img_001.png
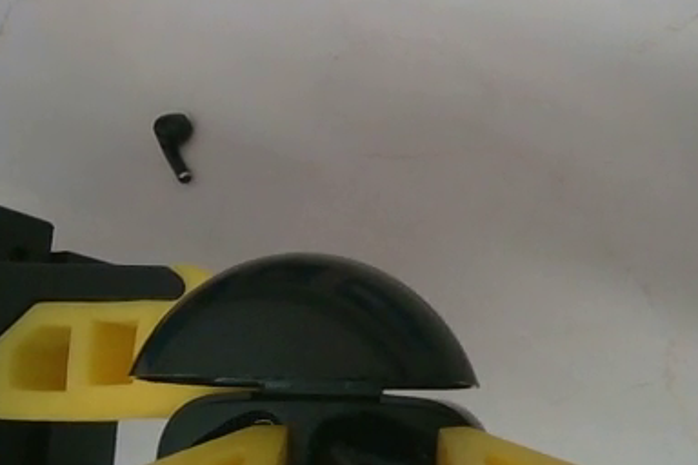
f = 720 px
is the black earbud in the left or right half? left
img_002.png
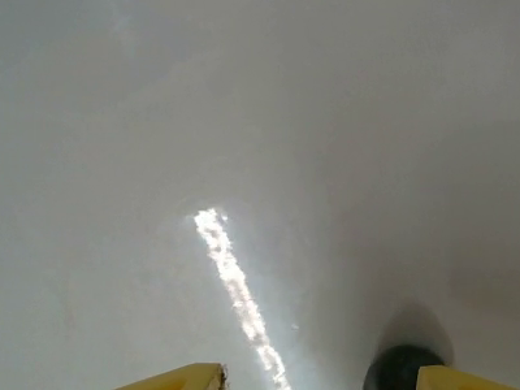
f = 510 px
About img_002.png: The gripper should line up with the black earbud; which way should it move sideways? right
